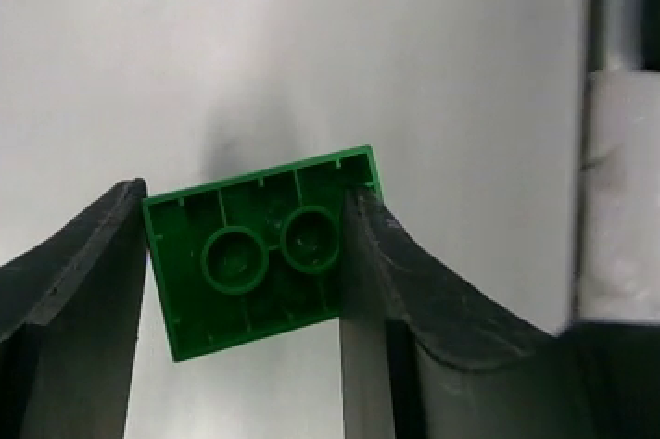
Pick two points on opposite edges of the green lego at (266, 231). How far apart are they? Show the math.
Actual size ~ 3.0 cm
Edge pixels: (252, 172), (291, 329)
Apparent size = sqrt((291 - 252)**2 + (329 - 172)**2) = 162 px
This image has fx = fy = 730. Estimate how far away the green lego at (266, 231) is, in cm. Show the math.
Depth = focal length * actual size / apparent size = 730 * 3.0 / 162 = 13.5 cm
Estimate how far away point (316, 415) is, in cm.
18.4
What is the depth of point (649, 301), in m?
0.191
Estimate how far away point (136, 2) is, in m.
0.192
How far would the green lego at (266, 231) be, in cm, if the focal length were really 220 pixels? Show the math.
Depth = focal length * actual size / apparent size = 220 * 3.0 / 162 = 4.1 cm
